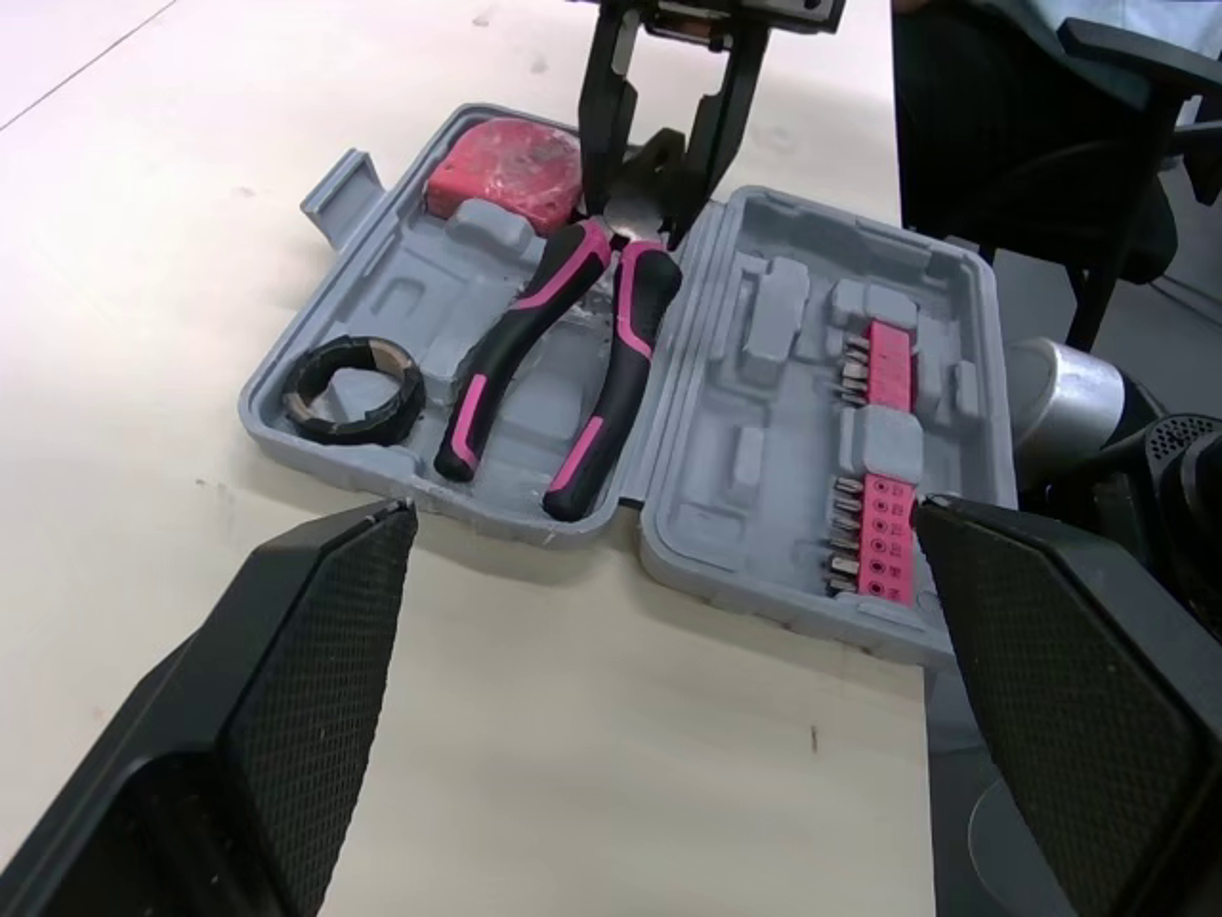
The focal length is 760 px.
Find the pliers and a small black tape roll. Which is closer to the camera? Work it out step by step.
Pliers: at (631, 220), depth ≈ 25.9 cm
Small black tape roll: at (384, 425), depth ≈ 23.1 cm
Depths: 23.1 < 25.9
Closer to the camera: small black tape roll
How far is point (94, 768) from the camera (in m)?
0.06
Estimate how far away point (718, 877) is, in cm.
18.5
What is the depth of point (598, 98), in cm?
25.1
